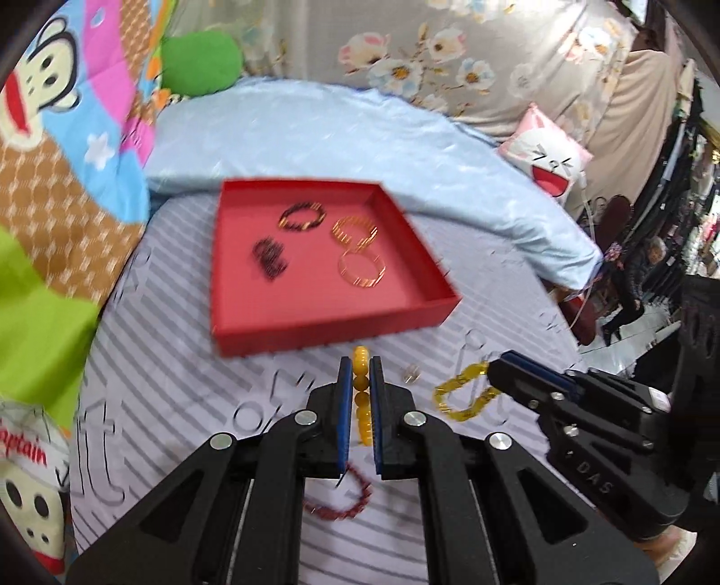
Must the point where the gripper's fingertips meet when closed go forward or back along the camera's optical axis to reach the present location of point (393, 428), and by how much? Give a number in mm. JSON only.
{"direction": "back", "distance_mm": 55}

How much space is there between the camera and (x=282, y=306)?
27.4 centimetres

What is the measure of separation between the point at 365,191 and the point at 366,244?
0.331ft

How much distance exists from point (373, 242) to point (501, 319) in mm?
210

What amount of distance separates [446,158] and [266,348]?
657mm

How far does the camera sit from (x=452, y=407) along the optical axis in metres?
0.25

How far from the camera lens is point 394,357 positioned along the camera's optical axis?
10.65 inches

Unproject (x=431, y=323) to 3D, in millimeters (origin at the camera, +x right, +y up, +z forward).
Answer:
(79, -35, 299)

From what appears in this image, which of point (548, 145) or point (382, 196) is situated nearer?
point (382, 196)

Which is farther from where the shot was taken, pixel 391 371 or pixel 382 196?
pixel 382 196

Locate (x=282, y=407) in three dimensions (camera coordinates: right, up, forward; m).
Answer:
(-0.064, -0.096, 0.211)

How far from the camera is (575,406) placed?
0.318 ft

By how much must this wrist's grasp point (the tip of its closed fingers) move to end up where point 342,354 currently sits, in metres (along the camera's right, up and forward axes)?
(-0.016, -0.024, 0.127)

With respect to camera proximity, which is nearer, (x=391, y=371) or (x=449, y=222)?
(x=391, y=371)

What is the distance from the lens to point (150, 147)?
331 mm

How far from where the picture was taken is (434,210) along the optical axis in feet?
1.50

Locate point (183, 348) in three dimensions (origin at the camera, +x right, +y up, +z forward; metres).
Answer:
(-0.163, -0.051, 0.215)

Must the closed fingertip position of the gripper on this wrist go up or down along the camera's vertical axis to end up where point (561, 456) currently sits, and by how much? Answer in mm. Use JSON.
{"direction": "down", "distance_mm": 32}

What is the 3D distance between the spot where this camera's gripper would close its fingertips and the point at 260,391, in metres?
0.13

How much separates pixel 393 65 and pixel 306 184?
880mm

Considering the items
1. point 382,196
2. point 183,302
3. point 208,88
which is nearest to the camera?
point 183,302

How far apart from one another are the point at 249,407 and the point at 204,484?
0.17 m

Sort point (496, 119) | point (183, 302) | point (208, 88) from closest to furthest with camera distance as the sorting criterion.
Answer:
1. point (183, 302)
2. point (208, 88)
3. point (496, 119)

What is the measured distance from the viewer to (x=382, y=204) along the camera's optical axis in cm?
40.5

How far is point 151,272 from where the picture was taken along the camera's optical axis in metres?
0.25

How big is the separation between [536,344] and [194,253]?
1.540ft

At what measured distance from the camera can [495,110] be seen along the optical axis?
93.0cm
